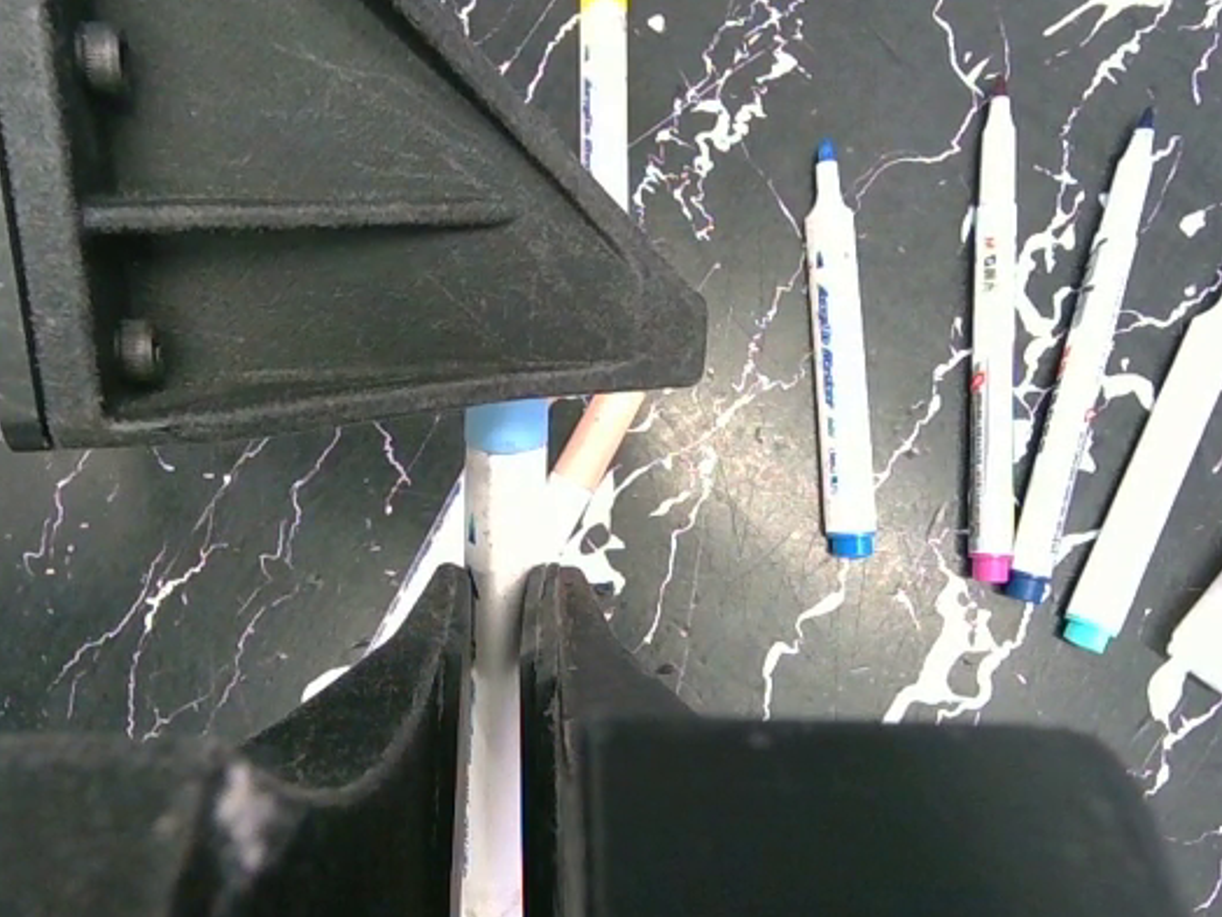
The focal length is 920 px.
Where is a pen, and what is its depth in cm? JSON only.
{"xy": [1087, 346], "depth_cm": 23.7}
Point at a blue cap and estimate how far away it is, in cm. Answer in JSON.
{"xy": [1083, 633], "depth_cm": 23.6}
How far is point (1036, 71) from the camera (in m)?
0.248
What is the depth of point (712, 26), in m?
0.254
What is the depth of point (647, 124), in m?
0.255
